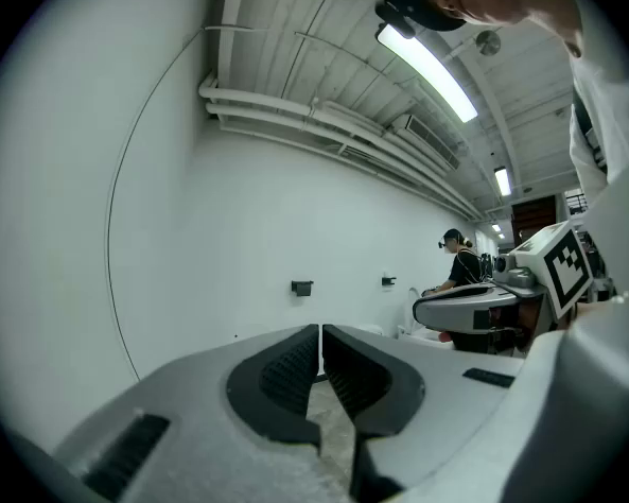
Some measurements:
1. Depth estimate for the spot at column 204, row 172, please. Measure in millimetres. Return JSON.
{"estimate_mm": 1163}
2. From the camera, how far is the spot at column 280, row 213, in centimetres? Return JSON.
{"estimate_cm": 141.7}
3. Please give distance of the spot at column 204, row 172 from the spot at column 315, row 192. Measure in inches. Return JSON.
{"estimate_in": 42.2}
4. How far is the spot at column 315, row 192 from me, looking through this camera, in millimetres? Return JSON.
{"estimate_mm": 1576}
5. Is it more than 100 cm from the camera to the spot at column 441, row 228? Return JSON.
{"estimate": true}
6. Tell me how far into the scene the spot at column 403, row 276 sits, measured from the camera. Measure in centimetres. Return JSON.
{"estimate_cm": 200.3}
